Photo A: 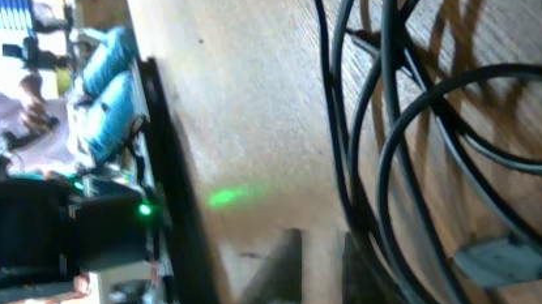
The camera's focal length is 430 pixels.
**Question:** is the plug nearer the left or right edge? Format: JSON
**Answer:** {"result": "right"}

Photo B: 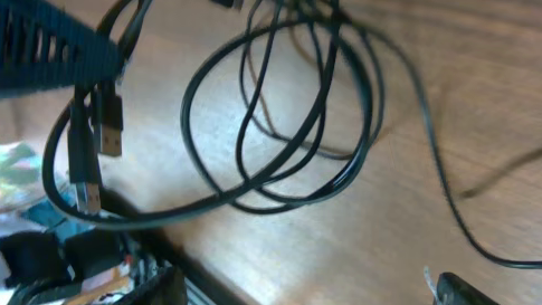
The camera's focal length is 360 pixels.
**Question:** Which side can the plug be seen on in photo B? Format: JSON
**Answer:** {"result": "left"}

